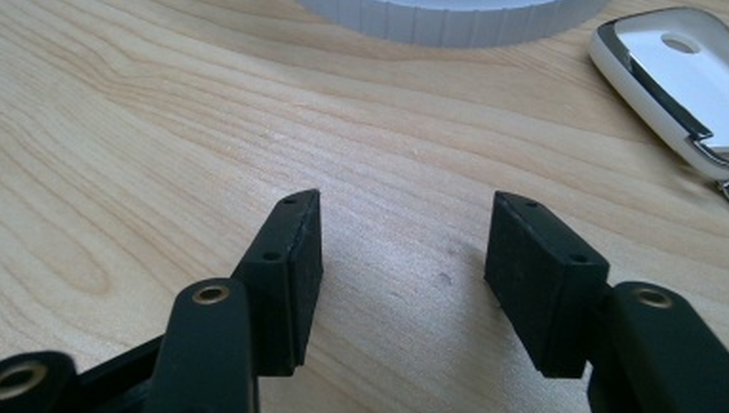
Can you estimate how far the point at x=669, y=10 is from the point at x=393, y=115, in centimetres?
10.3
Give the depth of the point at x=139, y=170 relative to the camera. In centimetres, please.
12.7
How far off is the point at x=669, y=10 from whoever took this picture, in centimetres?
14.1
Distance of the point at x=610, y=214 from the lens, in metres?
0.117
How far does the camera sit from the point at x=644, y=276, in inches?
4.2
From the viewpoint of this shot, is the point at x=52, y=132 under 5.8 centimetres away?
No.
